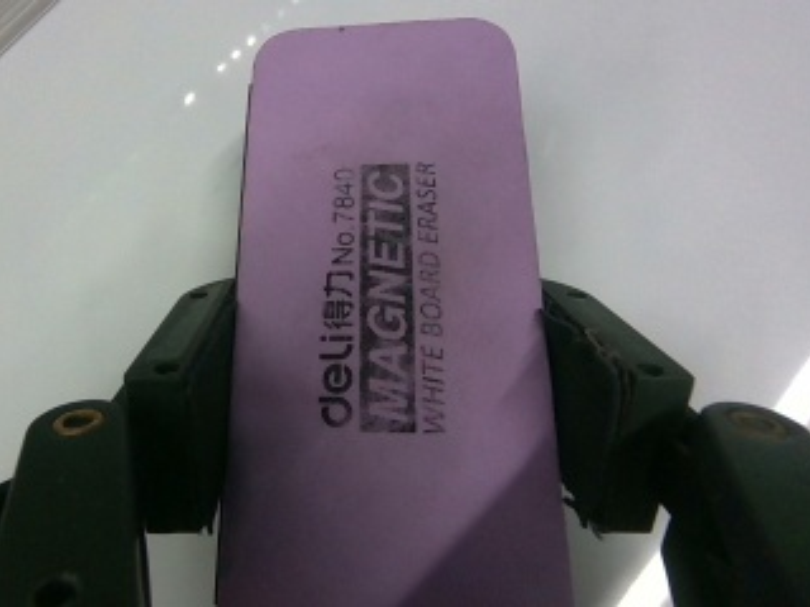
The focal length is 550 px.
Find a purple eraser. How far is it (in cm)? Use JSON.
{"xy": [393, 509], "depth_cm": 7.4}
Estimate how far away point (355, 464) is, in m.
0.076
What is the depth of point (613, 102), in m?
0.126
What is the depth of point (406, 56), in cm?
9.6
